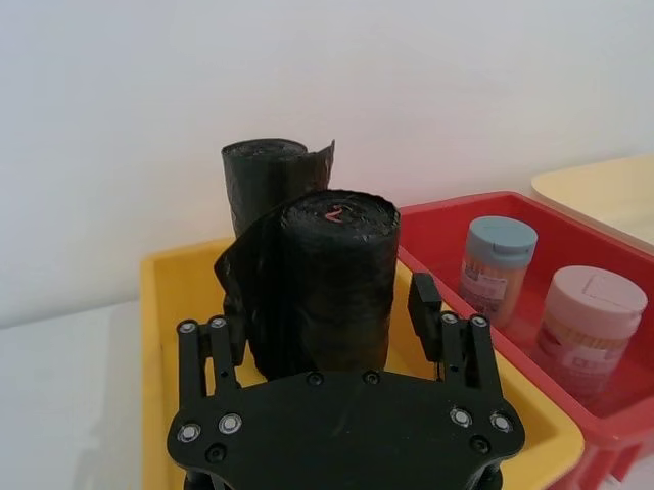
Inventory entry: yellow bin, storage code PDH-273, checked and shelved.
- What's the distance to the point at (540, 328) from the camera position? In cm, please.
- 26.9 centimetres
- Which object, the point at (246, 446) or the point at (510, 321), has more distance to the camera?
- the point at (510, 321)
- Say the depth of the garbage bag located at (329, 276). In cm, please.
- 13.9 centimetres
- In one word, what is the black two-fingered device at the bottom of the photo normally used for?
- Gripping
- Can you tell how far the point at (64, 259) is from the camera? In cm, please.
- 34.9 centimetres
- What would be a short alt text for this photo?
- Robot gripper by black rolls and coloured bins
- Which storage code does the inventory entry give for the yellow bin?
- PDH-273
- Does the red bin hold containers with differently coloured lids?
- Yes, it does
